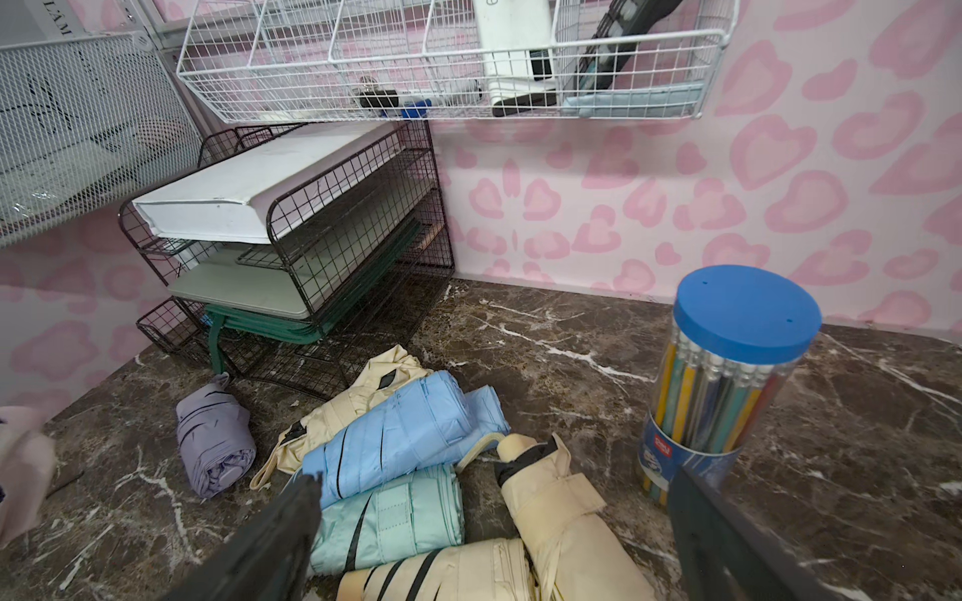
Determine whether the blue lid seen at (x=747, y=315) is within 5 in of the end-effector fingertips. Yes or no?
No
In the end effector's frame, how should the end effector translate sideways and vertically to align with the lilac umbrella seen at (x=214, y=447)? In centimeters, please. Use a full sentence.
Aligning the claw with the lilac umbrella seen at (x=214, y=447) in gripper coordinates takes 29.7 cm to the left and 21.2 cm down.
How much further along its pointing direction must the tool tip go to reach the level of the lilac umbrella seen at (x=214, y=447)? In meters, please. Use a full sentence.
The along-axis distance from the fingertips to the lilac umbrella seen at (x=214, y=447) works out to 0.200 m.
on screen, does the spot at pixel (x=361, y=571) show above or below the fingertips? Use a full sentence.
The spot at pixel (x=361, y=571) appears below the fingertips in the picture.
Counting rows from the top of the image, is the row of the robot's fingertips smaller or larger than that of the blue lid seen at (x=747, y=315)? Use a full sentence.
The row number is larger for the robot's fingertips.
